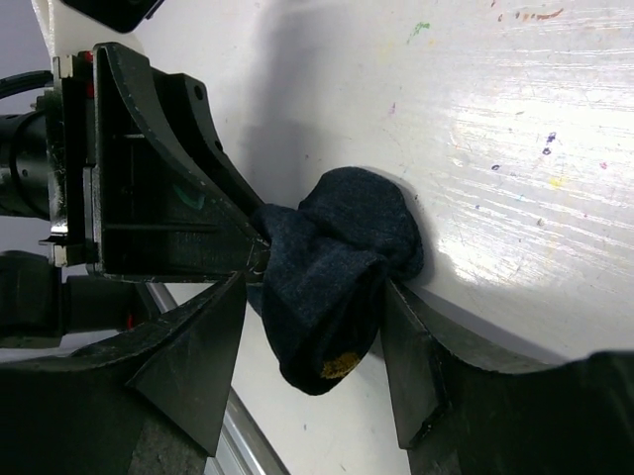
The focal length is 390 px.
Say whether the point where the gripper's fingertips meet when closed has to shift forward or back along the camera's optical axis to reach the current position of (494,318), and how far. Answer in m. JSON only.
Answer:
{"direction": "back", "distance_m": 0.032}

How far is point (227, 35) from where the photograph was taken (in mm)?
282

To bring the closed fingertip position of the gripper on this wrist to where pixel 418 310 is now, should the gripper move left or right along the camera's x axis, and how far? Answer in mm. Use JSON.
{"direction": "right", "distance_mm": 31}

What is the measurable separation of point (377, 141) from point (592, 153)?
0.078 meters

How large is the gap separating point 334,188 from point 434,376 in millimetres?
105

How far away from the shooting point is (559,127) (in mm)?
105

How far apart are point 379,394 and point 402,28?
0.471 ft

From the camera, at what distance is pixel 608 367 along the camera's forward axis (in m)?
0.033

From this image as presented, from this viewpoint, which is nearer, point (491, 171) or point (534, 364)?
point (534, 364)

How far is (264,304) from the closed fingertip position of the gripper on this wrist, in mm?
19

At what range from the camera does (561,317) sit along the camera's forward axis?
0.338 ft

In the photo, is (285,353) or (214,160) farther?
(214,160)

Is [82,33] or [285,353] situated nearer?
[285,353]

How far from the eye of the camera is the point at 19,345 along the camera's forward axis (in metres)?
0.356

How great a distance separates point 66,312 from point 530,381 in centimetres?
44.5

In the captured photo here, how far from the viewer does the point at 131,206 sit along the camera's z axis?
17.3 cm

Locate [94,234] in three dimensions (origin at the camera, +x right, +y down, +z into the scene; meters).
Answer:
(-0.098, -0.001, 0.164)

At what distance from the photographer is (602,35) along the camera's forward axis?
9.8cm

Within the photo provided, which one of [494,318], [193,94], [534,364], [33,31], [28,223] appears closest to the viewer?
[534,364]

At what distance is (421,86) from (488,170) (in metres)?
0.044

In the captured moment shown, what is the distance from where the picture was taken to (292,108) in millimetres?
209

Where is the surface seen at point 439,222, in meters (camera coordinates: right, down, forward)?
(0.039, -0.005, 0.134)

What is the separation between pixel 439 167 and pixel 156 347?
104mm

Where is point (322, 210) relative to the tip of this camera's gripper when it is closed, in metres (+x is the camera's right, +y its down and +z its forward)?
(0.004, -0.029, 0.015)

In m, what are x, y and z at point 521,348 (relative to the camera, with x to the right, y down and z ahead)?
(0.056, 0.033, 0.111)

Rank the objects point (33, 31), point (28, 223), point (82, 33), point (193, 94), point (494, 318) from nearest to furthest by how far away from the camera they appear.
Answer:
point (494, 318) < point (82, 33) < point (193, 94) < point (33, 31) < point (28, 223)

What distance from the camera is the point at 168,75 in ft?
0.657
